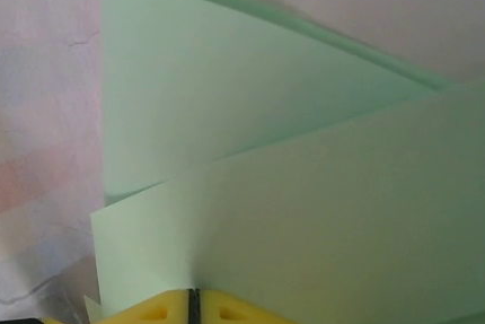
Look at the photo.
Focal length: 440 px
[request] Per the end effector's camera, does it need to go up or down to point at the paper plane at (307, 213)?
A: down
B: up
[reply] B
[request] Left of the end effector or right of it, where's the paper plane at (307, 213)?
A: right
B: left
[reply] A
[request] Checking: how far is the paper plane at (307, 213) from my camera right now?
A: 13.2 centimeters
B: 6.3 centimeters
[reply] B
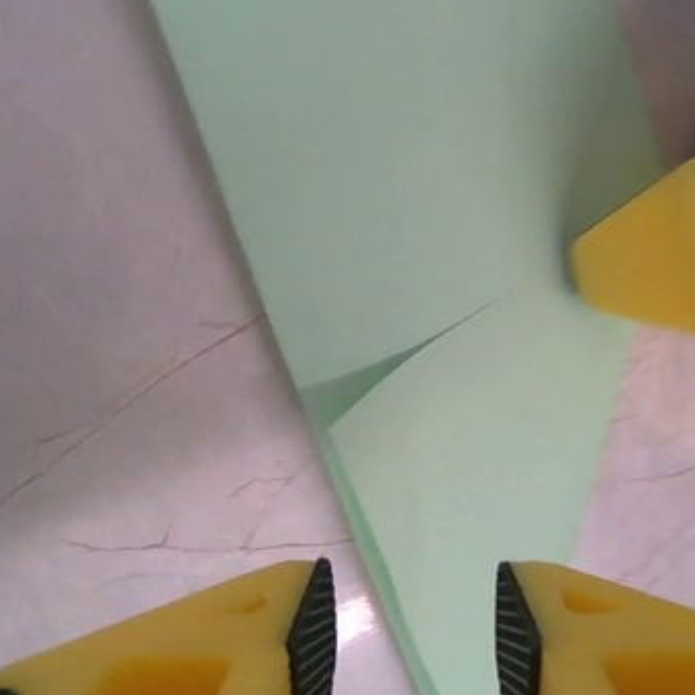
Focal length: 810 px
[request] Per the end effector's camera, does it need to go up or down to point at the plane at (381, 113)?
A: down
B: up
[reply] B
[request] Checking: how far is the plane at (381, 113) from my camera right now?
A: 6.4 centimeters
B: 24.2 centimeters
C: 10.0 centimeters
D: 15.6 centimeters
[reply] D
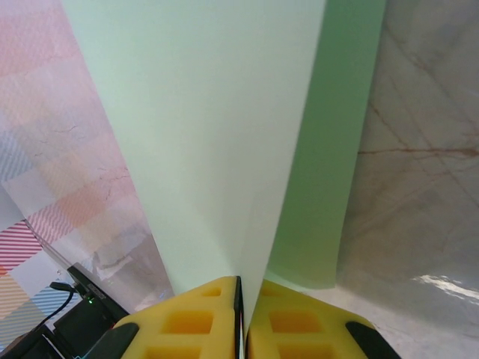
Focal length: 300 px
[request] Per the end effector's camera, does it need to go up or down to point at the paper at (209, 134)?
A: up
B: down
[reply] A
[request] Checking: how far is the paper at (209, 134) from my camera right now?
A: 4.6 centimeters
B: 12.7 centimeters
C: 6.5 centimeters
D: 9.1 centimeters
[reply] D
